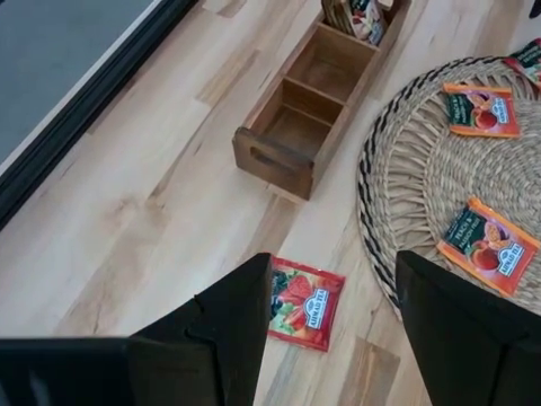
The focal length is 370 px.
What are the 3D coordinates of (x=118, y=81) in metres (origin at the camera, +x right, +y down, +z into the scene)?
(-0.153, -0.123, 0.387)

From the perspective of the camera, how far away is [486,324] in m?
0.06

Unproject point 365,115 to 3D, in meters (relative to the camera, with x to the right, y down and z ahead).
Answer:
(0.101, -0.092, 0.379)

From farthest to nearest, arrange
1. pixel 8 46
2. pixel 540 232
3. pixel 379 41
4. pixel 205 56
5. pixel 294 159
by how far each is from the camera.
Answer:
pixel 8 46, pixel 205 56, pixel 379 41, pixel 540 232, pixel 294 159

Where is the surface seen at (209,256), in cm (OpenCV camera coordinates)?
(-5.3, 4.7, 32.4)

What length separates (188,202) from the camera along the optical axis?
1.127 ft

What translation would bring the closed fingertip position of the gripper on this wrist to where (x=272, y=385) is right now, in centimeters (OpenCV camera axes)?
(-1.8, 12.2, 17.5)

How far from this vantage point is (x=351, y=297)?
1.009ft

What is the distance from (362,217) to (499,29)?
0.31 metres

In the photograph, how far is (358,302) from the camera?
0.30 m

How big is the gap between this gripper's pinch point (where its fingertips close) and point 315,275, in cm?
21.1

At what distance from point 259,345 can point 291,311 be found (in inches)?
8.65

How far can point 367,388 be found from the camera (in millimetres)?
280

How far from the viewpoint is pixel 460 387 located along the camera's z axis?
68 millimetres

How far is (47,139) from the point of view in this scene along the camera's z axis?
35.5 cm

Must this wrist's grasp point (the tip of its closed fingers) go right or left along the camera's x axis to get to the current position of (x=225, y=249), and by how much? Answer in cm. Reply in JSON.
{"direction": "left", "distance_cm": 5.8}

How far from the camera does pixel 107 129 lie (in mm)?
373

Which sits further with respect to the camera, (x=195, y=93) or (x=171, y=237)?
(x=195, y=93)

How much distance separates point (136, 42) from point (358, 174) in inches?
10.64

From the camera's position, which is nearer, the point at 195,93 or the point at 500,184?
the point at 500,184

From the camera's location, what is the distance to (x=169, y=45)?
0.41 m

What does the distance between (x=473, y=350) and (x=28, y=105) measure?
1678mm

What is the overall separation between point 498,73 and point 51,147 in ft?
1.55

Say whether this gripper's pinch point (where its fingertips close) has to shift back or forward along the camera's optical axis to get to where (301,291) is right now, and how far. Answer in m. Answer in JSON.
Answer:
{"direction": "forward", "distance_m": 0.200}

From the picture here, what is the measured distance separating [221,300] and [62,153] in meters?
0.35

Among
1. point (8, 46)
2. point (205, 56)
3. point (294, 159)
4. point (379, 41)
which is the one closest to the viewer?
point (294, 159)

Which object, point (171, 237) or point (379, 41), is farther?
point (379, 41)
